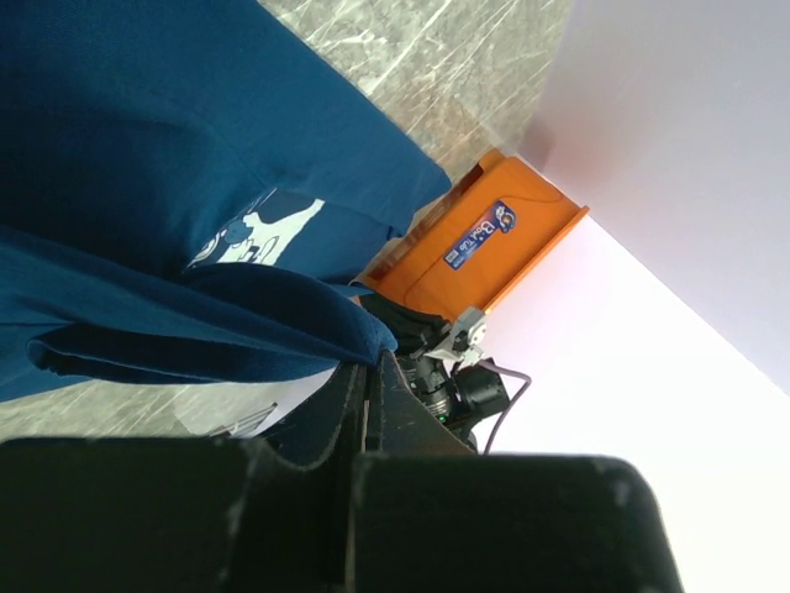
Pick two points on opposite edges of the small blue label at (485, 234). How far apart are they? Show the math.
Real size ≈ 11.9 cm
Endpoints: (453, 268), (509, 209)
Size in the image = sqrt((509 - 453)^2 + (268 - 209)^2) = 81 px
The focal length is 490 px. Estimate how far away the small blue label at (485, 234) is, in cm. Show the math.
Distance = focal length * real size / size in the image = 490 * 11.9 / 81 = 72.0 cm
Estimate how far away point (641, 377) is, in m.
0.904
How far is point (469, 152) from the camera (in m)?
0.644
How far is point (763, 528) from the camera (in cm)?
86.4
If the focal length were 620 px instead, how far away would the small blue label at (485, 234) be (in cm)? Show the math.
Distance = focal length * real size / size in the image = 620 * 11.9 / 81 = 91.1 cm
